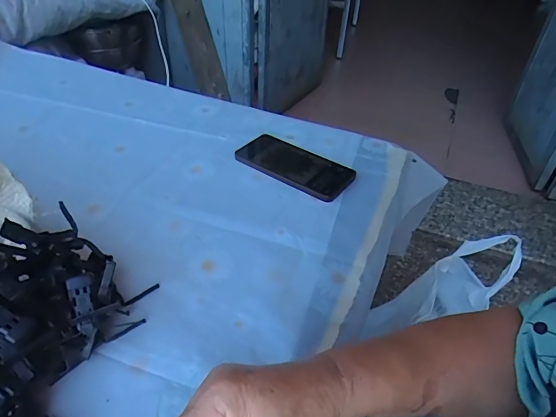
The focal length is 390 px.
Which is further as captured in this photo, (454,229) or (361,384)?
(454,229)

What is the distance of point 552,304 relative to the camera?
281 millimetres

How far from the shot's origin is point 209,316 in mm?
368

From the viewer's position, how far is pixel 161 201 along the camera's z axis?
0.487 meters

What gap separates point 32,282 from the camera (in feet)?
1.115

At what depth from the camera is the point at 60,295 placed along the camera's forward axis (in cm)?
31.6

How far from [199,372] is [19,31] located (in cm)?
111.7

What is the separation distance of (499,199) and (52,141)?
124.1 cm

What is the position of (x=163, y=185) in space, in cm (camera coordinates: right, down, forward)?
(-15.2, -3.1, 51.3)

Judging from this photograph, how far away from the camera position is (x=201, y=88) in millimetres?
1433

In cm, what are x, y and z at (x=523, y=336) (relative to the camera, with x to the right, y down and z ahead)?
(17.7, 9.3, 27.9)

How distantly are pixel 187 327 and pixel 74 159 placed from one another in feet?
1.064

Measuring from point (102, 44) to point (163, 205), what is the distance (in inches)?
44.04

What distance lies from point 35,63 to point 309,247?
74.3 centimetres

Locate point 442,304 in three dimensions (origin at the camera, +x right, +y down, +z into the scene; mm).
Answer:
(350, 204, 827)

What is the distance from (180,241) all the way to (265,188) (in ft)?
0.454

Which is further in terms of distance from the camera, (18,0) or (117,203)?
(18,0)

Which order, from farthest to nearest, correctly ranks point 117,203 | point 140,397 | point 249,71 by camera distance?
point 249,71 → point 117,203 → point 140,397

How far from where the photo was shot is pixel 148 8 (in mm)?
1247

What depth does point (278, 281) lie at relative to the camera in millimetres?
396

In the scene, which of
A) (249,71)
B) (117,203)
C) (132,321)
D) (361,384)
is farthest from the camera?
(249,71)

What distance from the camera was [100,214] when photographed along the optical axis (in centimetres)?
45.9

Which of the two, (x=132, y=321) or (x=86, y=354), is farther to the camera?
(x=132, y=321)
